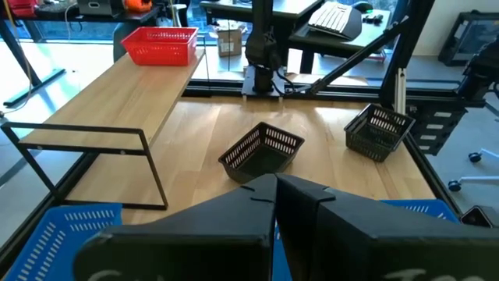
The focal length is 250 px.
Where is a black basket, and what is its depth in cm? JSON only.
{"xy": [260, 155], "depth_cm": 58.6}
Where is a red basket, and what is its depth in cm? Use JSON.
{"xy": [158, 46], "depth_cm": 57.5}
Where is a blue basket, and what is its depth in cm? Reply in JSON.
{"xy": [70, 225], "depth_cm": 42.2}
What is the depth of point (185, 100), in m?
0.795
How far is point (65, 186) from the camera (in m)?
0.497
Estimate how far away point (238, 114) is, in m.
0.729
